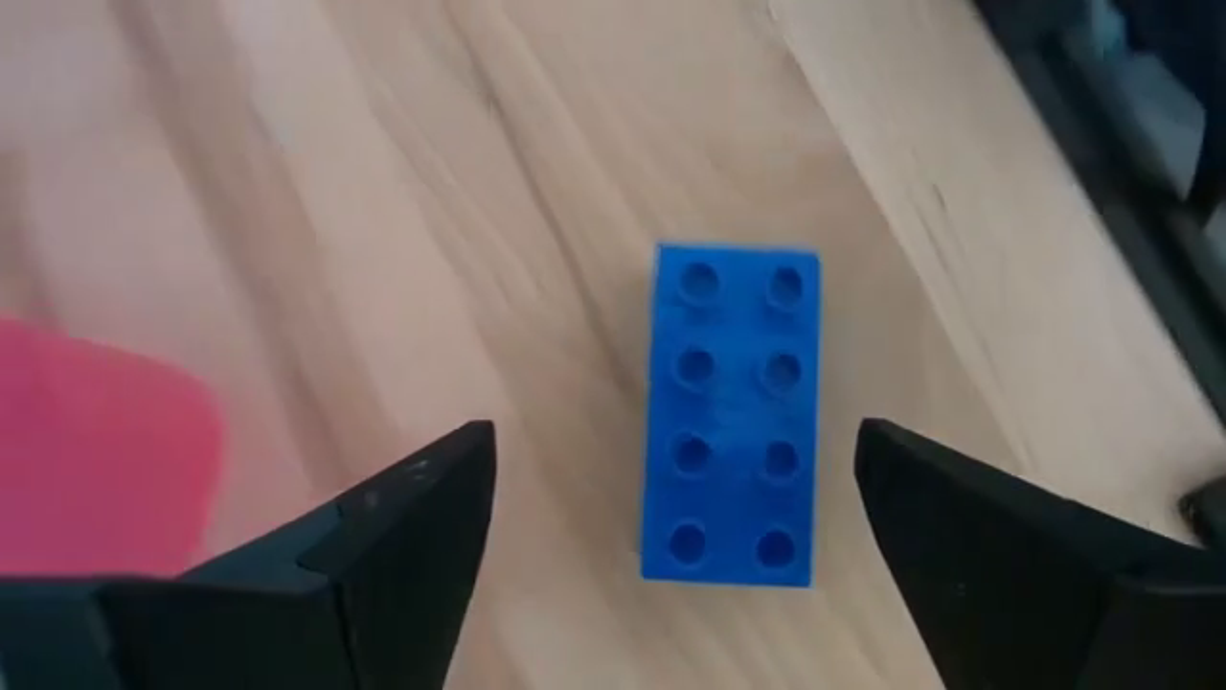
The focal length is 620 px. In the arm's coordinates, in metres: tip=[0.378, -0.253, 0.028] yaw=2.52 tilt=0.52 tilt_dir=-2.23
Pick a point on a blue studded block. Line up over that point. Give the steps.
Blue studded block: at (728, 407)
Where the gripper would land: (672, 459)
Error right in the image ~ 0.011 m
Error up in the image ~ 0.009 m
Image right, in the arm's axes = (cos(yaw), sin(yaw)) = (cos(2.52), sin(2.52)) = (-0.813, 0.582)
Image up, in the arm's axes = (-sin(yaw), cos(yaw)) = (-0.582, -0.813)
Move = error right * image right + error up * image up = 0.011 * (-0.813, 0.582) + 0.009 * (-0.582, -0.813) = (-0.014, -0.001) m
Goal = tip + move = (0.378, -0.253) + (-0.014, -0.001) = (0.364, -0.254) m
Length of the move = sqrt((-0.014)**2 + (-0.001)**2) = 0.014 m
Lined up before moving (within 0.02 m)? 0.014 < 0.02, so yes
